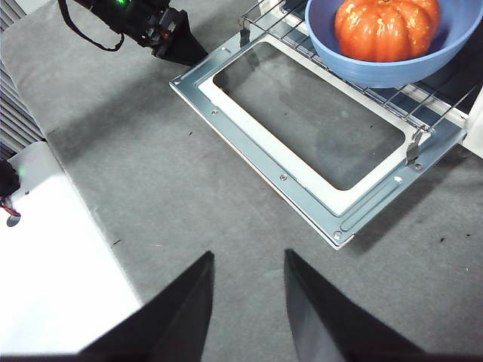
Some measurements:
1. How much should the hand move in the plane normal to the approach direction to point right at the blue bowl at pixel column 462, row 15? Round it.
The in-plane displacement from the gripper axis to the blue bowl at pixel column 462, row 15 amounts to 0.17 metres right and 0.10 metres up.
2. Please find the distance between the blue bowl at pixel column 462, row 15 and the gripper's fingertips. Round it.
Straight-line range from the fingertips to the blue bowl: 0.27 metres.
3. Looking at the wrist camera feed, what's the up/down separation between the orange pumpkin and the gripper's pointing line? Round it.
The vertical component of the orange pumpkin's offset from the gripper axis, in the wrist image, is 0.08 metres up.
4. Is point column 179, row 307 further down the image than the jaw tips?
Yes.
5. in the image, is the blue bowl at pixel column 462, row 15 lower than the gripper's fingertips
No.
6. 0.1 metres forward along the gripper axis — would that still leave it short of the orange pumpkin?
Yes.
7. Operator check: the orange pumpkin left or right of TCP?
With the gripper as reference, the orange pumpkin sits to the right.
